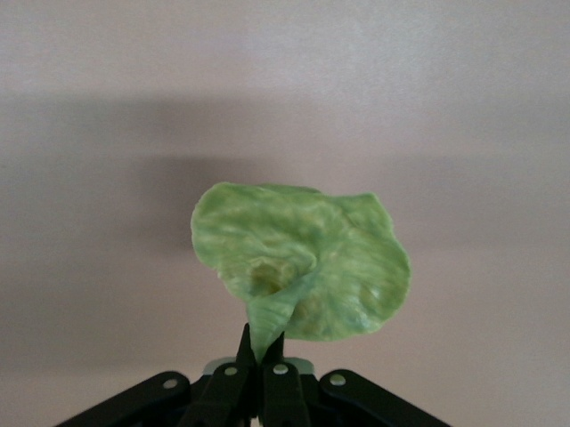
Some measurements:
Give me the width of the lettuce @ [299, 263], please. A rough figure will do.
about 0.08m

